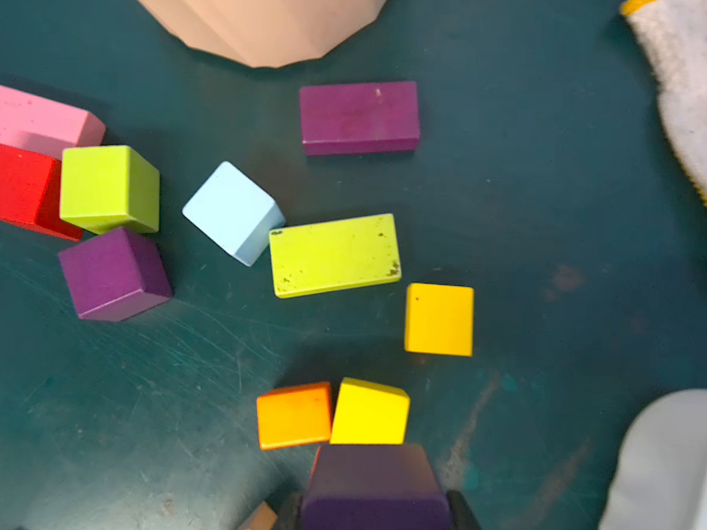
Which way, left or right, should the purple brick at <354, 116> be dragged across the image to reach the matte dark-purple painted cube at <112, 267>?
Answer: left
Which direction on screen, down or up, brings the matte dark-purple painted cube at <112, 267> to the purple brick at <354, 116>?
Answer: up
